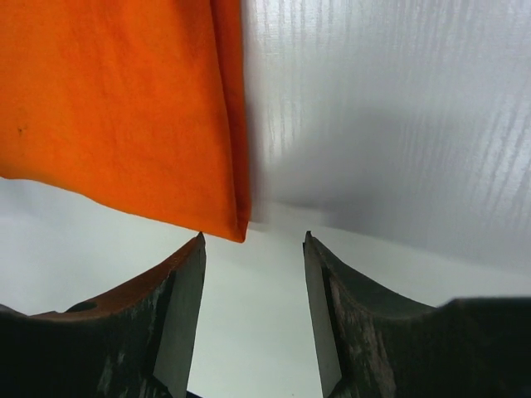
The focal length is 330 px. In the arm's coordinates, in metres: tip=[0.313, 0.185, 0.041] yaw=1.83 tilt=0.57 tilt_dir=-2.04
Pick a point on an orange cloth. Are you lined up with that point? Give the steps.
Orange cloth: at (122, 114)
Going straight down, the gripper lands at: (276, 217)
Offset right in the image ≈ -0.077 m
Offset up in the image ≈ 0.050 m
Image right, in the arm's axes = (cos(yaw), sin(yaw)) = (cos(1.83), sin(1.83)) = (-0.256, 0.967)
Image up, in the arm's axes = (-sin(yaw), cos(yaw)) = (-0.967, -0.256)
Move = offset right × image right + offset up × image up = -0.077 × (-0.256, 0.967) + 0.050 × (-0.967, -0.256) = (-0.029, -0.087) m
New position = tip + move = (0.313, 0.185) + (-0.029, -0.087) = (0.284, 0.098) m
Length of the move = √((-0.029)² + (-0.087)²) = 0.092 m
Lined up (within 0.02 m)? 0.092 ≥ 0.02, so no
